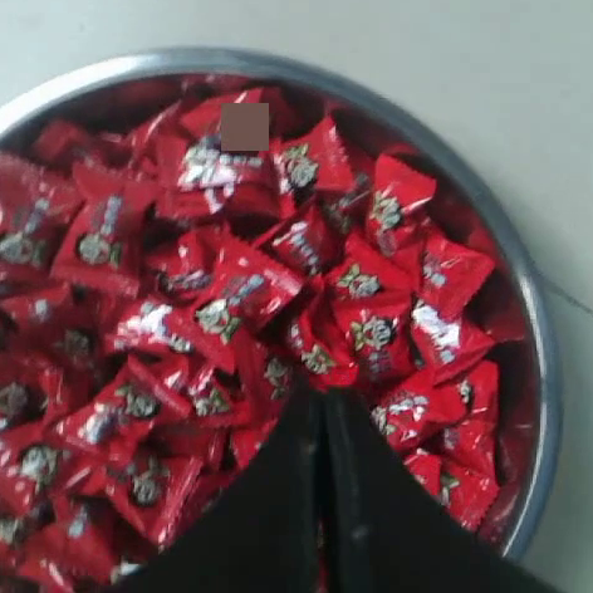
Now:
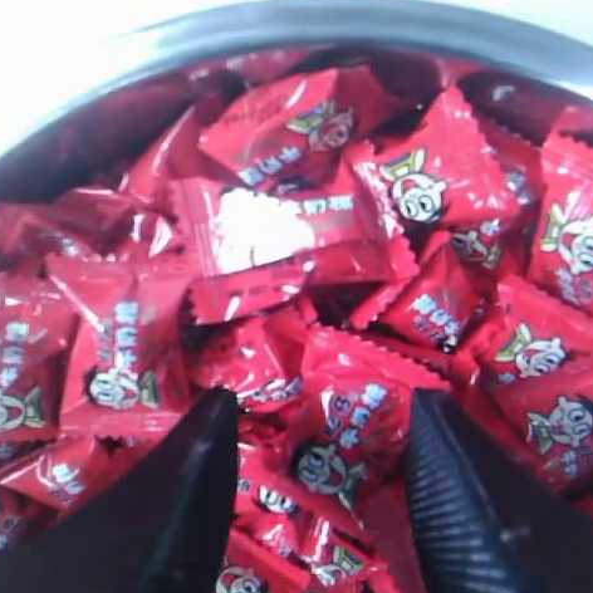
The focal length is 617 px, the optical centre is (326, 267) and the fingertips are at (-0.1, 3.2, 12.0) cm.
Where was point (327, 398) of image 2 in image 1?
[226, 278]
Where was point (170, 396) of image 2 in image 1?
[127, 265]
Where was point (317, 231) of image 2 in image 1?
[238, 173]
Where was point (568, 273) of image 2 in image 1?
[380, 231]
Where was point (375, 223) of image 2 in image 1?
[273, 180]
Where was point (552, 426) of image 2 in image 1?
[365, 332]
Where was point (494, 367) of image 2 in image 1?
[335, 289]
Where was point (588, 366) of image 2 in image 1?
[391, 298]
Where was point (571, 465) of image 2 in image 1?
[375, 364]
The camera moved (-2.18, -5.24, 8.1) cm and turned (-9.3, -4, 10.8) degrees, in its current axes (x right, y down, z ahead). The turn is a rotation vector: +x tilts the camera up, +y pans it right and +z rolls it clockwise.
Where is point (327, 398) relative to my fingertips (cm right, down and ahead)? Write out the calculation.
In image 1: (226, 278)
Lens distortion: small
With the camera's turn undone = (226, 278) rotated by (9.3, 4, -10.8) degrees = (263, 193)
Shift in y = 193 - 398 = -205 px
Pixels from centre = 193 - 267 = -74 px
Depth = (focal length · move down - pixels from centre · move ahead) / shift = (617 · (-5.24) - (-74) · 8.1) / (-205) = (-3233.08 - (-599.4)) / (-205) = -2633.68 / (-205) = 12.8 cm
Right of the camera = (x - centre x) · depth / focal length = (327 - 326) · 12.8 / 617 = 0.0 cm
Down from the camera = (y - centre y) · depth / focal length = (398 - 267) · 12.8 / 617 = 2.7 cm
Offset = (right, down, depth) - fingertips = (0.0, 2.7, 12.8) - (-0.1, 3.2, 12.0) = (0.1, -0.5, 0.8) cm
Is that point where the fingertips would close? maybe
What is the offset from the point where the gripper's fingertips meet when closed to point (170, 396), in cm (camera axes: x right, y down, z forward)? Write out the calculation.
In image 1: (127, 265)
Lens distortion: small
With the camera's turn undone = (127, 265) rotated by (9.3, 4, -10.8) degrees = (166, 199)
Shift in y = 199 - 396 = -197 px
Pixels from centre = 199 - 267 = -68 px
Depth = (focal length · move down - pixels from centre · move ahead) / shift = (617 · (-5.24) - (-68) · 8.1) / (-197) = (-3233.08 - (-550.8)) / (-197) = -2682.28 / (-197) = 13.6 cm
Right of the camera = (x - centre x) · depth / focal length = (170 - 326) · 13.6 / 617 = -3.4 cm
Down from the camera = (y - centre y) · depth / focal length = (396 - 267) · 13.6 / 617 = 2.8 cm
Offset = (right, down, depth) - fingertips = (-3.4, 2.8, 13.6) - (-0.1, 3.2, 12.0) = (-3.3, -0.4, 1.6) cm
Is that point where the fingertips would close? no
